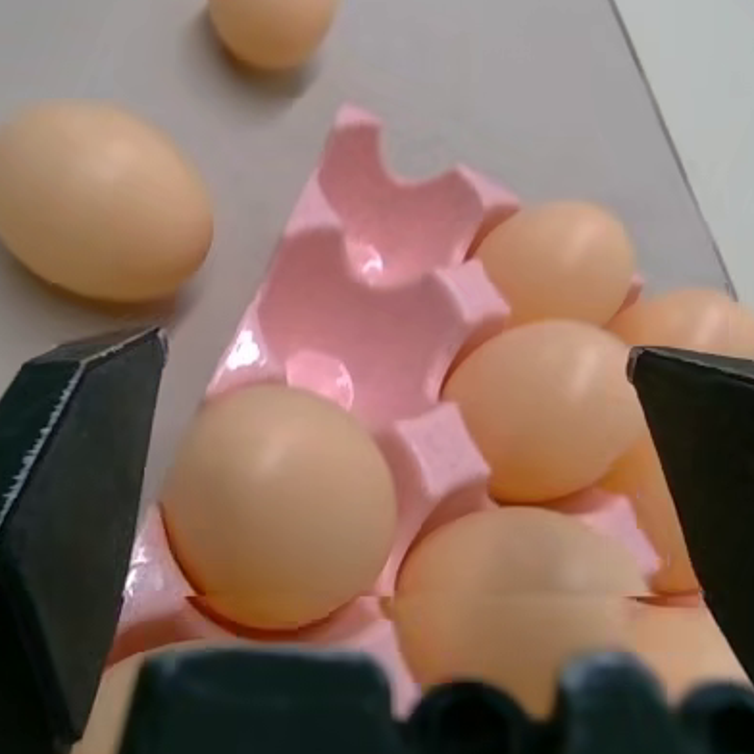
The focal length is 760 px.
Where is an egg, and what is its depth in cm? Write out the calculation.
Position in the image: (279, 504)
Opposite edges: (226, 616), (332, 405)
Size in the image = √((332 − 226)² + (616 − 405)²) = 236 px
Real size ≈ 3.9 cm
Distance = focal length × real size ÷ size in the image = 760 × 3.9 ÷ 236 = 12.6 cm
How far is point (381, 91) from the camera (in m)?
0.265
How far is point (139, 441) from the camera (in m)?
0.091
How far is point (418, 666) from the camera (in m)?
0.133
